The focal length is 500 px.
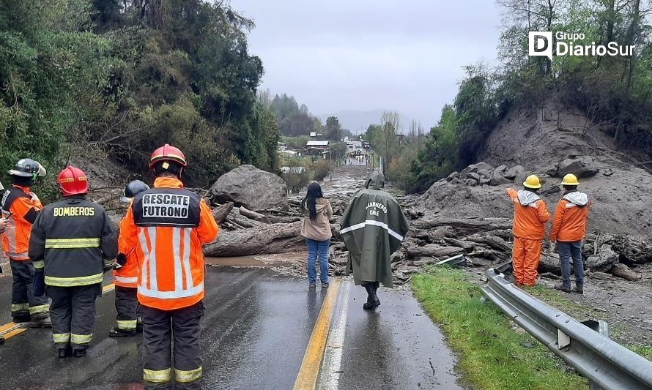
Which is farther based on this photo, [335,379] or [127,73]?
[127,73]

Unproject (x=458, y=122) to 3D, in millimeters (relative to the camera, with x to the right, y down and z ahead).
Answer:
(9887, -5393, 37375)

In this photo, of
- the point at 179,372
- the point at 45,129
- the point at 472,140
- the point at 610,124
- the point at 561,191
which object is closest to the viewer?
the point at 179,372

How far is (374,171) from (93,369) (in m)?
4.56

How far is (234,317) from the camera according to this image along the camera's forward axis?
259 inches

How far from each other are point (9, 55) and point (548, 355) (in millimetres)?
14699

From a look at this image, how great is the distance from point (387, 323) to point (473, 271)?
18.1 ft

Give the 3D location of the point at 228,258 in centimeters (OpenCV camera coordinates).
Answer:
(-235, 153, 1210)

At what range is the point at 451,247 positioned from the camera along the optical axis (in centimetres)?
1246

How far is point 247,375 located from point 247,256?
784 cm

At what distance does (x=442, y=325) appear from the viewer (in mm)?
6316

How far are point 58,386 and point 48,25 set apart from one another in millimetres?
14763

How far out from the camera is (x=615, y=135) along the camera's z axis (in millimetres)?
29656

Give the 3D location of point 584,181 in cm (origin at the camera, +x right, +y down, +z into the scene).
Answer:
(1122, -60, 2178)

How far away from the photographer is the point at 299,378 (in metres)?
4.46

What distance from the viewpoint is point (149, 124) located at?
26.0 meters

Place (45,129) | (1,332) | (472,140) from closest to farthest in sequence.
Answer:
(1,332) < (45,129) < (472,140)

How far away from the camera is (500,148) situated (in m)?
32.7

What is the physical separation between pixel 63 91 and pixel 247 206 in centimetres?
727

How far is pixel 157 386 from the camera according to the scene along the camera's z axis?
3.82 metres

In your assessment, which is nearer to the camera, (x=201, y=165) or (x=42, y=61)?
(x=42, y=61)

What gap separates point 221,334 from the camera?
579 cm

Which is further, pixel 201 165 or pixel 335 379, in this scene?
pixel 201 165
